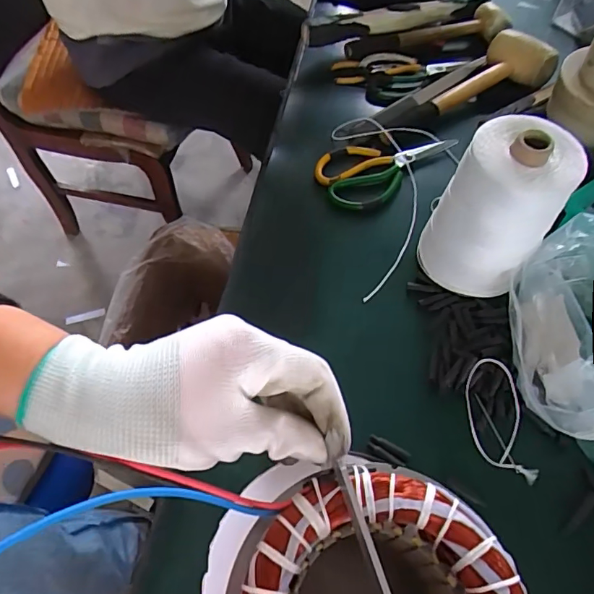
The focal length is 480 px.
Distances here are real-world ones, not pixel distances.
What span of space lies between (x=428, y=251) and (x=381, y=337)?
10.5 cm

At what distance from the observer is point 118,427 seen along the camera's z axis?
0.753 ft

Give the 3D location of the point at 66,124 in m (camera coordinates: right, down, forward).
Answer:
(-0.527, -0.393, 1.089)

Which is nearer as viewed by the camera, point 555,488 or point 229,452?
point 229,452

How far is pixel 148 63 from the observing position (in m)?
0.909

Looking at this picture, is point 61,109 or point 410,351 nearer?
point 410,351

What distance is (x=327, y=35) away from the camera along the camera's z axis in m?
0.707

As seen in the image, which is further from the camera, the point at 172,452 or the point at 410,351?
the point at 410,351

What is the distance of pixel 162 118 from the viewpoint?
1034 millimetres

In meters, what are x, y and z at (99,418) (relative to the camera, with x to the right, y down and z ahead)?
(-0.095, 0.059, 0.230)

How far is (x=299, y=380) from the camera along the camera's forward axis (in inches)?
9.72

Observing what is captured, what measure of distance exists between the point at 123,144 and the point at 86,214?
1.939ft

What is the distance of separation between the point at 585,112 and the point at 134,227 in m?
1.365

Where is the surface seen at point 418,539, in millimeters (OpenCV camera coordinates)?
(67, 134, 263)

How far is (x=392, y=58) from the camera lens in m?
0.716

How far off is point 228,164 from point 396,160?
1.106m

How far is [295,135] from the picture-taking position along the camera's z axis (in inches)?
26.20

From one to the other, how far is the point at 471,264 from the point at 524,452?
17.9 centimetres

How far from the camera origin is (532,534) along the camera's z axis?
15.66 inches

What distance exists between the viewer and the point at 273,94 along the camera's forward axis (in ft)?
2.991

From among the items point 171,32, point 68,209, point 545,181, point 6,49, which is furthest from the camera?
point 68,209

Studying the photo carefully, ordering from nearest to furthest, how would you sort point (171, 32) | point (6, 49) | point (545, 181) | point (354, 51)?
point (545, 181), point (354, 51), point (171, 32), point (6, 49)

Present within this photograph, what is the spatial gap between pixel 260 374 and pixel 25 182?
1.700m
